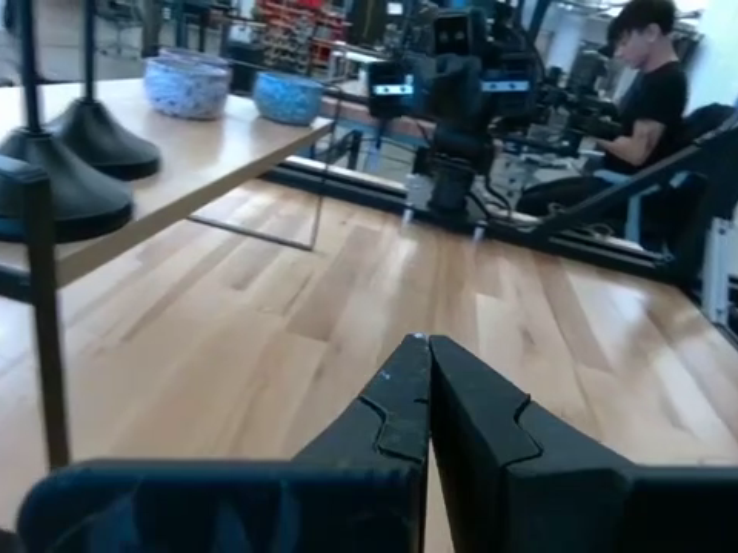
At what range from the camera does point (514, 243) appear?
76.1 centimetres

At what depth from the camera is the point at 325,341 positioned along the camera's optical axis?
42.5 centimetres

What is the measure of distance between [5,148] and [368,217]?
0.560 metres

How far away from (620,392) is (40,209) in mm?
459

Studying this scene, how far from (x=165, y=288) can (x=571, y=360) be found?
387 millimetres

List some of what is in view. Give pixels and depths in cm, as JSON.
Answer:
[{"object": "person", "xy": [648, 77], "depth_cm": 223.6}]

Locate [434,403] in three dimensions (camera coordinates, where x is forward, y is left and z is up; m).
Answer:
(0.088, -0.012, -0.022)

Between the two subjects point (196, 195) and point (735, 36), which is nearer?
point (196, 195)

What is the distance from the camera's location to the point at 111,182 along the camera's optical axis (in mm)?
212

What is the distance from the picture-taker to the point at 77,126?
0.785 feet

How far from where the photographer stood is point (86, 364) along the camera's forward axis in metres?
0.342

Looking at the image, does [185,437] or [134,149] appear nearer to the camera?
[134,149]

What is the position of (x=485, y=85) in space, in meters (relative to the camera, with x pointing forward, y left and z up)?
(0.536, -0.126, 0.207)

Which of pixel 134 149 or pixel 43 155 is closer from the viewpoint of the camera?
pixel 43 155

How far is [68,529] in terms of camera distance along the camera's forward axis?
3.6 centimetres

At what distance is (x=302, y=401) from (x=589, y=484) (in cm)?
32.9

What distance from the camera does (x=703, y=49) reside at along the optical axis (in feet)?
14.596

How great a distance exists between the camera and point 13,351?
0.339 meters
